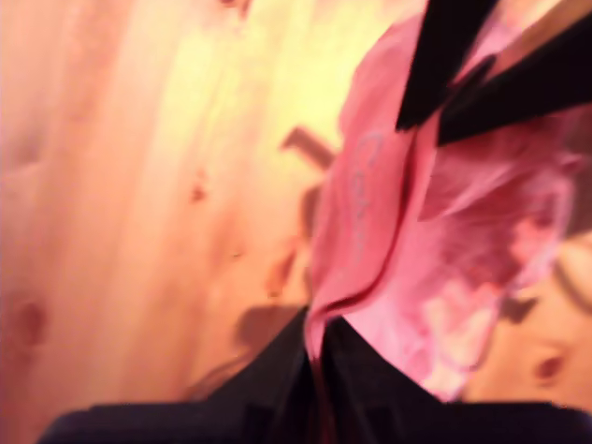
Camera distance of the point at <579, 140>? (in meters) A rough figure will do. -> About 0.26 m.
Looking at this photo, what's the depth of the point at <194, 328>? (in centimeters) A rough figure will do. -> It's 33 cm away.
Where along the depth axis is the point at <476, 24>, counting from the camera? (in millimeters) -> Depth: 70 mm.
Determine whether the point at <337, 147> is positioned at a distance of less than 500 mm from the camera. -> Yep
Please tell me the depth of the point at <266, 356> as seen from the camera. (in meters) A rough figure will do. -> 0.10 m.
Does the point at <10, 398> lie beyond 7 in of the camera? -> Yep
